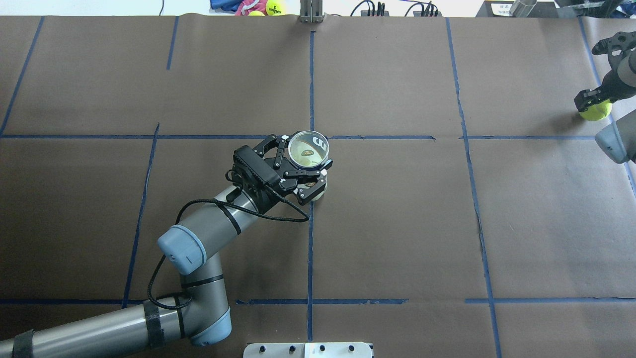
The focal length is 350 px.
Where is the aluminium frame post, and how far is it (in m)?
(311, 12), 0.994 m
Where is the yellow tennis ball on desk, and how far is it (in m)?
(274, 7), 1.123 m
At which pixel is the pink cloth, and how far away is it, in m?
(261, 6), 1.148 m
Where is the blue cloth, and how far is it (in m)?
(233, 5), 1.167 m
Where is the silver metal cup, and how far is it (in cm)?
(520, 8), 107.5 cm
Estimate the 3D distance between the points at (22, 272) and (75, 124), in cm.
37.2
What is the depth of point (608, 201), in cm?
84.8
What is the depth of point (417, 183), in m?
0.86
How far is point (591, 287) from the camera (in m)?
0.77
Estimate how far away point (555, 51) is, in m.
0.99
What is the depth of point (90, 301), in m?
0.75
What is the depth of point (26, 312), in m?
0.74
